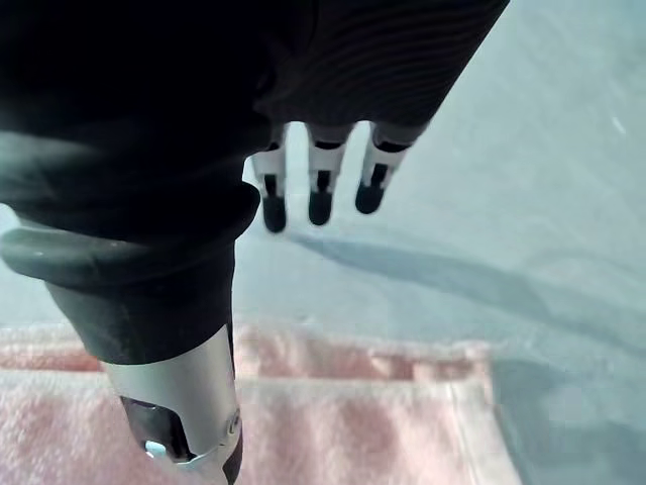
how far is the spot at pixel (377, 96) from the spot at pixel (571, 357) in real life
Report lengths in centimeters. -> 23.4 centimeters
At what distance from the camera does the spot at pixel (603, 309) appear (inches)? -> 8.5 inches
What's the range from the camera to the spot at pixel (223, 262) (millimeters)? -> 64 millimeters
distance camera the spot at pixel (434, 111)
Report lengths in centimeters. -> 7.8 centimeters
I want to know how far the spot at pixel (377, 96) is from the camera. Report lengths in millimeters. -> 65 millimeters
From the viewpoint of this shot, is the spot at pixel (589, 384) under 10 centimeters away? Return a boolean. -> false
